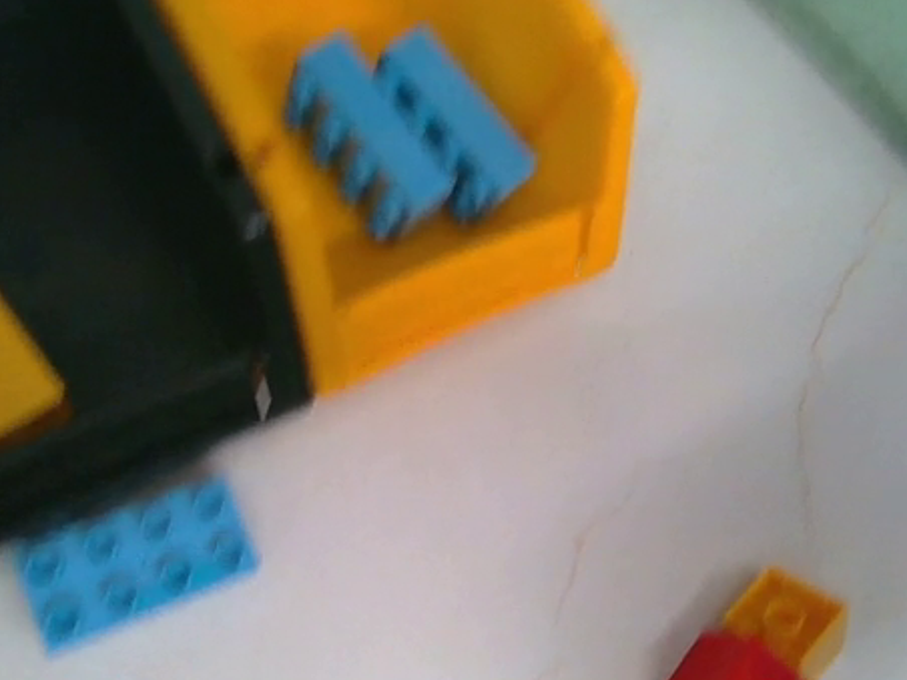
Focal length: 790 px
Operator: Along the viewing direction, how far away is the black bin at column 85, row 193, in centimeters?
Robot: 25.9 cm
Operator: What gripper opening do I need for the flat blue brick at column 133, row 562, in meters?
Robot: 0.032 m
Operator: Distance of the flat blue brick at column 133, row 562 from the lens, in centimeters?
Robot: 22.9 cm
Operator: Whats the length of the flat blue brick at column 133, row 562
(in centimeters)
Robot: 6.3 cm
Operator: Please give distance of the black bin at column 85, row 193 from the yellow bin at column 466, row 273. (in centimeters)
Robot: 12.9 cm
